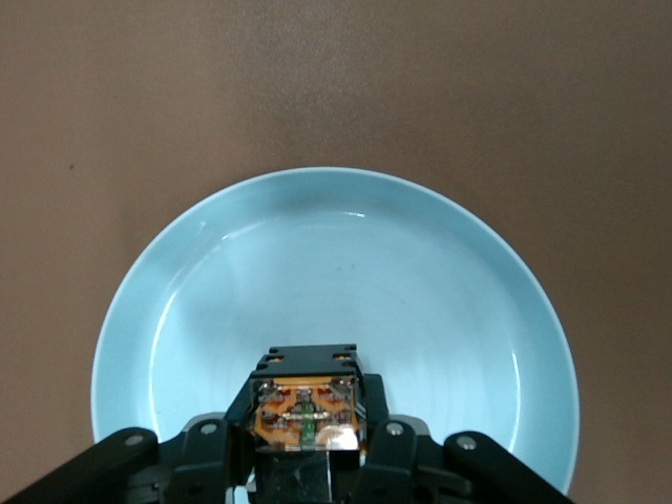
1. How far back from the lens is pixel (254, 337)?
6.7 inches
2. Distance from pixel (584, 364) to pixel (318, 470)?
4.5 inches
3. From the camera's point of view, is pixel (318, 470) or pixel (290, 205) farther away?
pixel (290, 205)
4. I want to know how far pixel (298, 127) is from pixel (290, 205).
1.4 inches
